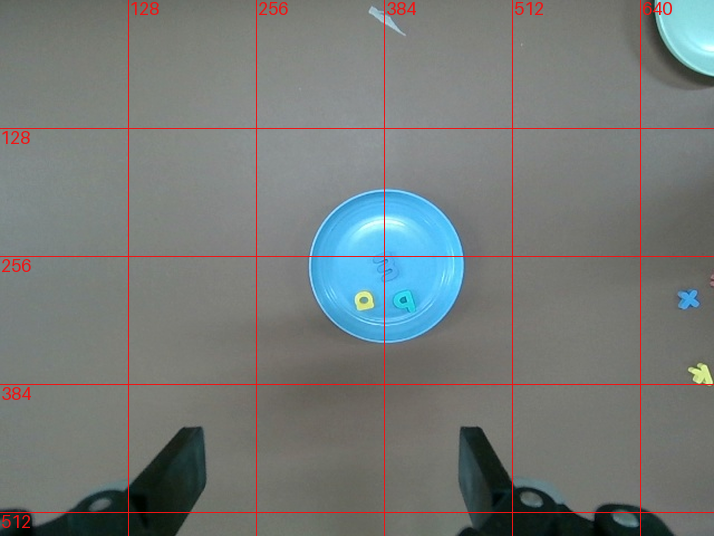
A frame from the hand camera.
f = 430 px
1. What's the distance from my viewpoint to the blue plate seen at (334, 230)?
56 cm.
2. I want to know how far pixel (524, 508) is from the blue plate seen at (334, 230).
48 cm.
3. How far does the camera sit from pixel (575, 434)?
61 cm.
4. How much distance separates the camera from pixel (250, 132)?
55 cm.
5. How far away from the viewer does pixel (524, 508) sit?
10 cm.
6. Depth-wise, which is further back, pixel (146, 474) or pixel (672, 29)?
Pixel (672, 29).
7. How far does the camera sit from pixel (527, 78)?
55 cm.
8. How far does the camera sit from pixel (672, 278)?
59 cm.
